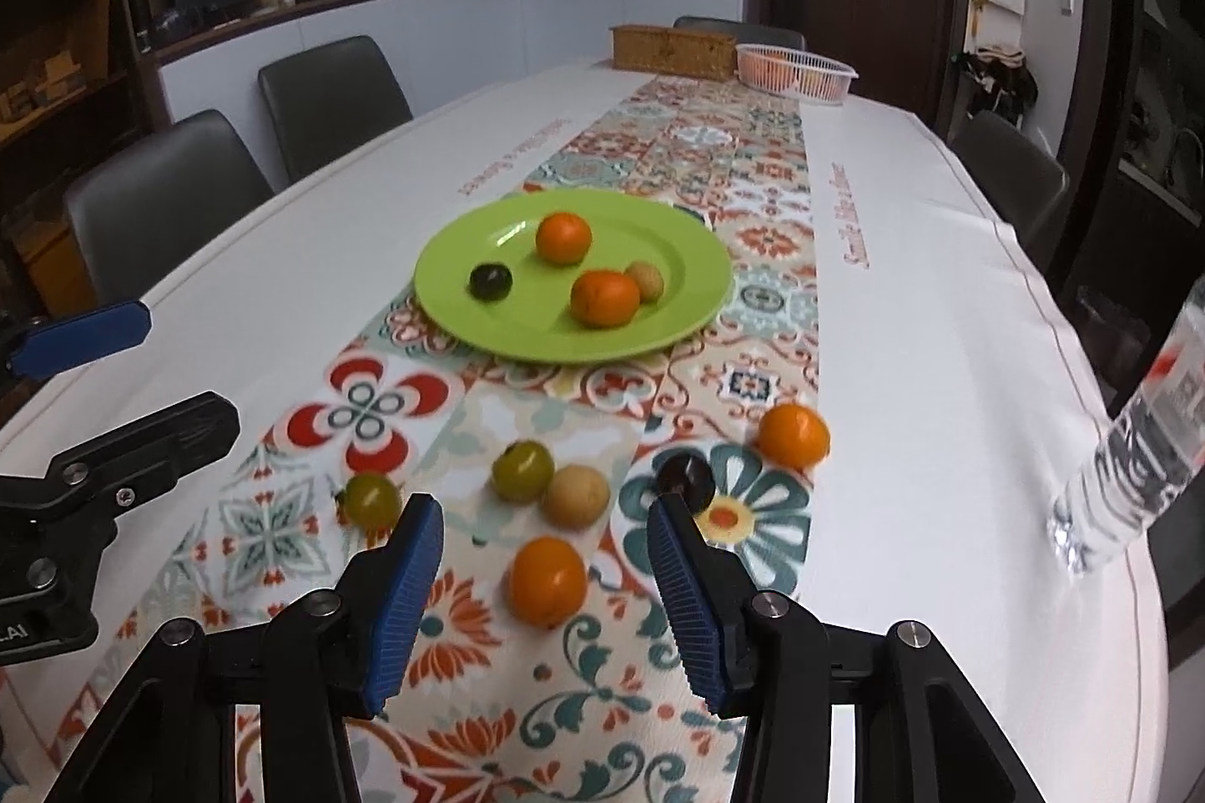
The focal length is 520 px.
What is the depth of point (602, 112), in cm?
69.8
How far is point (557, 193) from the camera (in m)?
0.42
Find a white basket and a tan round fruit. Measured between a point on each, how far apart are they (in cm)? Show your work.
White basket: at (785, 72), depth ≈ 80.2 cm
Tan round fruit: at (577, 497), depth ≈ 20.7 cm
Difference across the image ≈ 77.1 cm
Depth difference = 80.2 − 20.7 = 59.5 cm
Straight-line distance = √(difference across the image² + depth difference²) = √(77.1² + 59.5²) = 97.4 cm
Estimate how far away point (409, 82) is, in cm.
131.2
